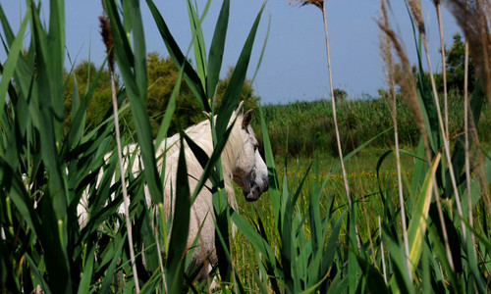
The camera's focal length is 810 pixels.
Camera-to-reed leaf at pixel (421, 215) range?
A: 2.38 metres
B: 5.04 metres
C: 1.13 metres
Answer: A
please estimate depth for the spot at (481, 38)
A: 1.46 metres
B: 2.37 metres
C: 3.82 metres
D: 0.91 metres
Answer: B
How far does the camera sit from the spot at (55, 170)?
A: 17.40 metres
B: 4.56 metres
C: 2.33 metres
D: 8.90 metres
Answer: C
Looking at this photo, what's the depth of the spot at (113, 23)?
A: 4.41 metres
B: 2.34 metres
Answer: B
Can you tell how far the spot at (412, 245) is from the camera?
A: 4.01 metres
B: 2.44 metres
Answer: B
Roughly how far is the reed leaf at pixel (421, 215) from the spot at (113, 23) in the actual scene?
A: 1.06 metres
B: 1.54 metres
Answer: A
